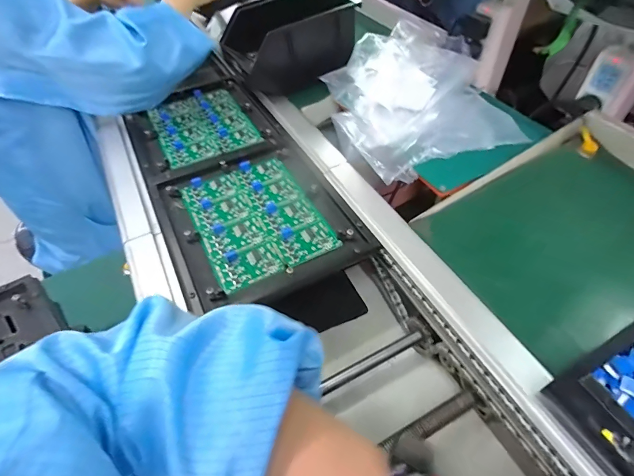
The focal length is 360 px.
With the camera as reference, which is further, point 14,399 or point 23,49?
point 23,49

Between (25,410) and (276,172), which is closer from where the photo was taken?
(25,410)

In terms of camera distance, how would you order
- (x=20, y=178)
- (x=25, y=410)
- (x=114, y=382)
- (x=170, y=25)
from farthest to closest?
(x=20, y=178)
(x=170, y=25)
(x=114, y=382)
(x=25, y=410)

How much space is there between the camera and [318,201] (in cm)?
51.1

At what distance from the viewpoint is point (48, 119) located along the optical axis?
0.629 meters

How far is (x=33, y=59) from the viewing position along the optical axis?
0.542 meters

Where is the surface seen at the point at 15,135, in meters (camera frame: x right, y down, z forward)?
(-0.522, -0.178, 0.630)

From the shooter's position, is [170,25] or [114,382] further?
[170,25]

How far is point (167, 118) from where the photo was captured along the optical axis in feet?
2.224

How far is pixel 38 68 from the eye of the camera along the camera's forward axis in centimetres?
56.2

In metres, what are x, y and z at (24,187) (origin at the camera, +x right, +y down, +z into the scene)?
(-0.543, -0.094, 0.675)

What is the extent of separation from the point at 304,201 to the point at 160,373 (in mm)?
353

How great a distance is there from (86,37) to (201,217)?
1.076 feet

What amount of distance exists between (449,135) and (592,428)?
38.9 cm

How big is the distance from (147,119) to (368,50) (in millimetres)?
432

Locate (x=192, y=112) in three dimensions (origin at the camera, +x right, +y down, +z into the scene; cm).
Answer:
(-23.8, -24.1, 69.4)

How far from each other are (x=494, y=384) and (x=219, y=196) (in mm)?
412

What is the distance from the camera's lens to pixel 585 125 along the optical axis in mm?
512

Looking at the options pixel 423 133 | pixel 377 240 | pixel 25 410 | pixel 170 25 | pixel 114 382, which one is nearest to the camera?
pixel 25 410

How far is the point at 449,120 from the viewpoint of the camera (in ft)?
1.812

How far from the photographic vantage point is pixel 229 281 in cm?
42.7

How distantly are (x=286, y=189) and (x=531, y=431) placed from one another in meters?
0.399

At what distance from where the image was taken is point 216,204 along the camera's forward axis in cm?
51.6
